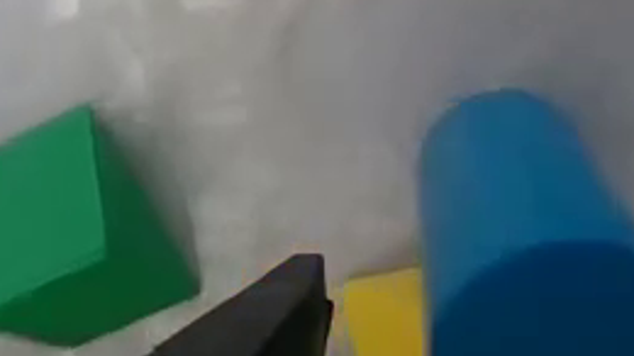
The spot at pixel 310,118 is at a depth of 5.5in.
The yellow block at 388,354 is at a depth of 5.6in.
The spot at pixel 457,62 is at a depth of 5.2in.
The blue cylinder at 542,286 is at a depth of 3.2in.
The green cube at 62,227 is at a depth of 5.0in.
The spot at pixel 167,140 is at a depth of 5.6in.
